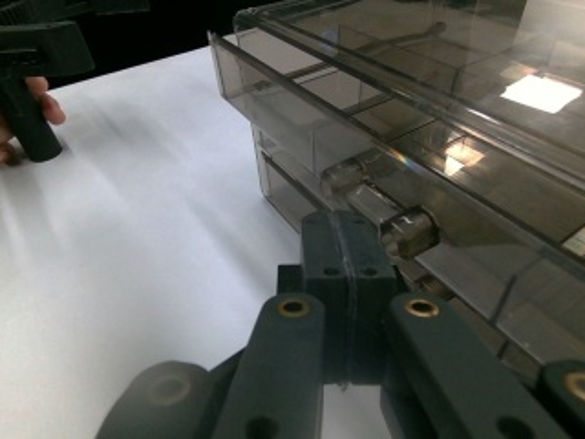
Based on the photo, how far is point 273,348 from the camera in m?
0.061

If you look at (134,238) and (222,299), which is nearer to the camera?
(222,299)

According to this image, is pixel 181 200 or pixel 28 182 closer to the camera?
pixel 181 200

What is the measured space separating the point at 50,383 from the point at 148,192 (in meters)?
0.125

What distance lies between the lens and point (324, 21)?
0.184 m

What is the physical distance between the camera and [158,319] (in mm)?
187

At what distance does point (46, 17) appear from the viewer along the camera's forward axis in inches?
9.90

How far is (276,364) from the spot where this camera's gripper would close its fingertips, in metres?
0.058

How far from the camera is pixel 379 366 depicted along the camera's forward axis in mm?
77

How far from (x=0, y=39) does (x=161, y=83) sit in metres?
0.196

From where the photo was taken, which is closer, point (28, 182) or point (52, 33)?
point (52, 33)

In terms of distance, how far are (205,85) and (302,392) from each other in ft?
1.179

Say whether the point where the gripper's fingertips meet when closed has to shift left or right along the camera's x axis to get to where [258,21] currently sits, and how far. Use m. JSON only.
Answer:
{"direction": "left", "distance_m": 0.024}

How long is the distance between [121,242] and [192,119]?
0.136 m

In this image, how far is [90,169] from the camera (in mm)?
285

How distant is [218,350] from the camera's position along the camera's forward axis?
172 mm

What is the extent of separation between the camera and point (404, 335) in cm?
6.1

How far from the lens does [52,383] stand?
0.554ft

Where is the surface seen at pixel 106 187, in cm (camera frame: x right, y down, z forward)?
(-12.5, -2.2, 26.7)

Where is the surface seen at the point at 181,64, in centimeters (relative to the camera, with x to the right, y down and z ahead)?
(-11.3, -15.9, 40.7)

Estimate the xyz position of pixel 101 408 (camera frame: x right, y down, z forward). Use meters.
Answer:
(-0.077, 0.076, 0.159)

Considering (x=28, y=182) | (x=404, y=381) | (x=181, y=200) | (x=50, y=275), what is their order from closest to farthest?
(x=404, y=381), (x=50, y=275), (x=181, y=200), (x=28, y=182)

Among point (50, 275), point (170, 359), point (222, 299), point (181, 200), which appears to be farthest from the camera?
point (181, 200)

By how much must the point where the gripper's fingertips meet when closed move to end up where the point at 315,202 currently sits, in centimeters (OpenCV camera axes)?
(0.0, -1.6, 6.8)

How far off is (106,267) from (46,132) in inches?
5.69

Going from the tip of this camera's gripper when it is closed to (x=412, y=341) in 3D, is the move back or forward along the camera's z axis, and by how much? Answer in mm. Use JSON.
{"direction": "back", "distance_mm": 53}

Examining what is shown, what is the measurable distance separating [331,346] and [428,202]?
0.036 meters
